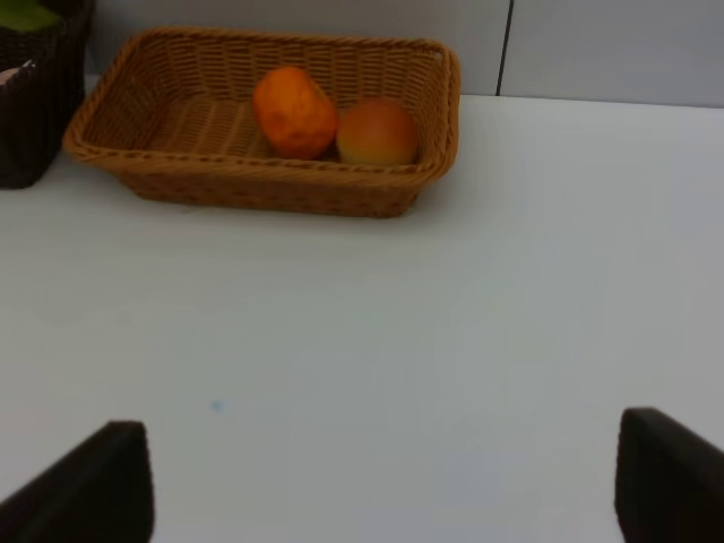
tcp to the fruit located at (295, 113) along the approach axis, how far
41 cm.
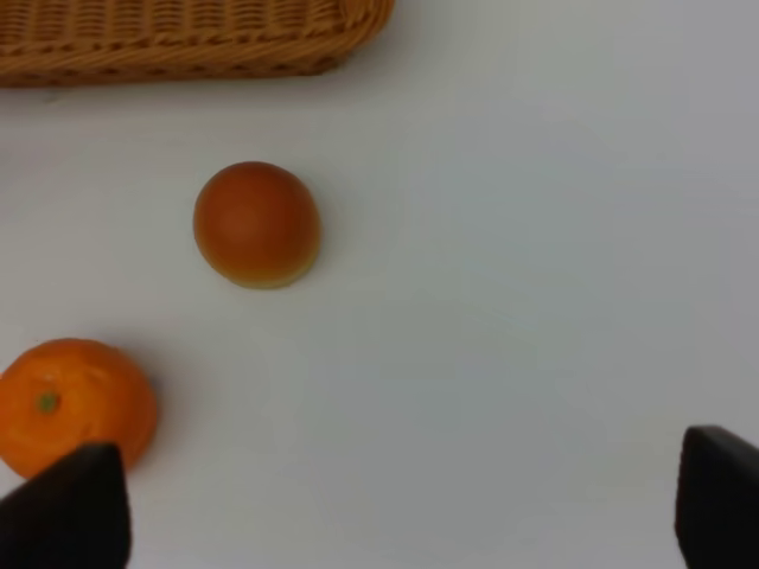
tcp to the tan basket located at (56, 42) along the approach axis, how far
29 cm.
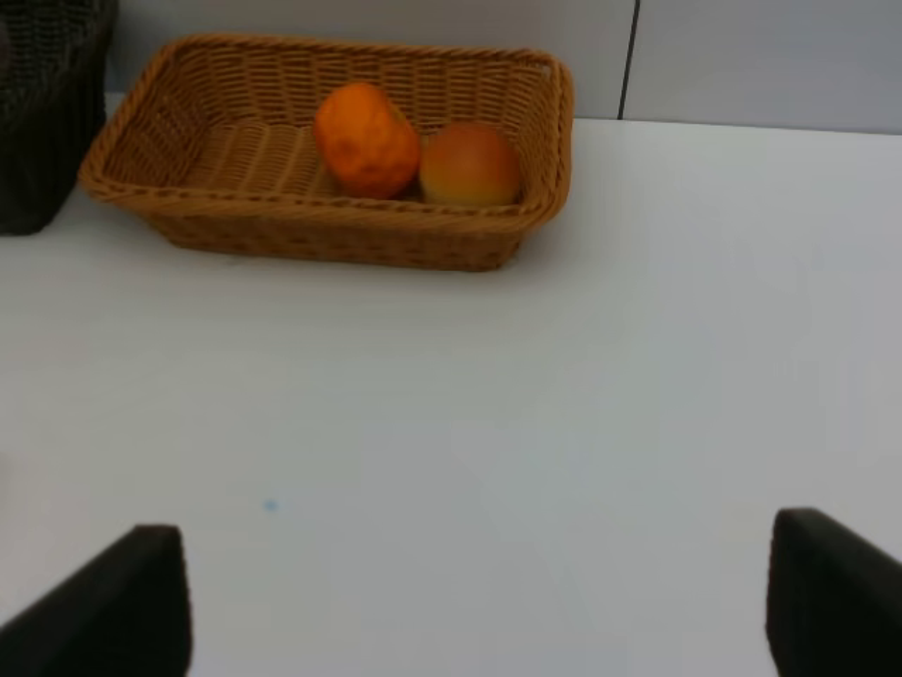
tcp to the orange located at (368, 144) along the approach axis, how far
44 cm.
